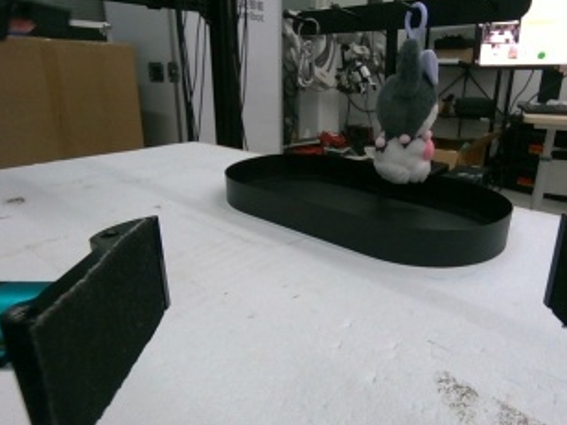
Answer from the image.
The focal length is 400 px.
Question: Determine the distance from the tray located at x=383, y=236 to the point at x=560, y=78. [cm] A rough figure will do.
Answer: Close to 164 cm.

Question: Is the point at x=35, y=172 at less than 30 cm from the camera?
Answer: No

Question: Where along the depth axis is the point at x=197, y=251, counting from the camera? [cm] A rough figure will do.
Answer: Approximately 31 cm.

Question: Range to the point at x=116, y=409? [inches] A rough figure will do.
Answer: Roughly 7 in.

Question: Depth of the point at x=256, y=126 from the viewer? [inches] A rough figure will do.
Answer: Approximately 97 in.

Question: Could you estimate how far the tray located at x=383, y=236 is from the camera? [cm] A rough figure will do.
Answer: Around 29 cm.

